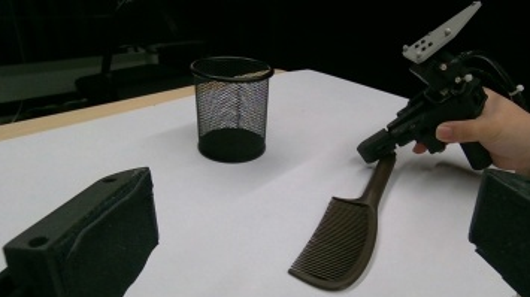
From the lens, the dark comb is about 26.2 cm away.
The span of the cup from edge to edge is 7.4 cm.
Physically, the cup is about 12.5 cm in length.
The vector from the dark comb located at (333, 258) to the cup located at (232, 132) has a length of 17.8 cm.
